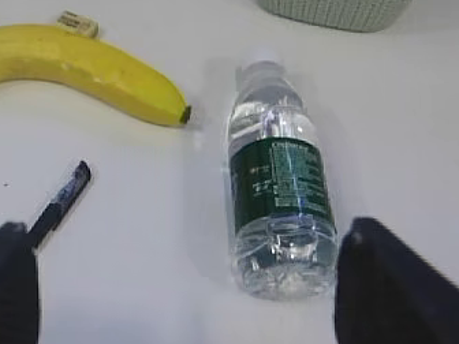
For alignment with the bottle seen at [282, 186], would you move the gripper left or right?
Right, as far as I can tell.

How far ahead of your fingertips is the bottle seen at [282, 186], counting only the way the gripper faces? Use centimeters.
Estimated 23.6 cm.

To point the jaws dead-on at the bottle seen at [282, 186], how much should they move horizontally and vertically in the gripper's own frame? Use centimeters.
It's 6.2 cm right and 13.7 cm down.

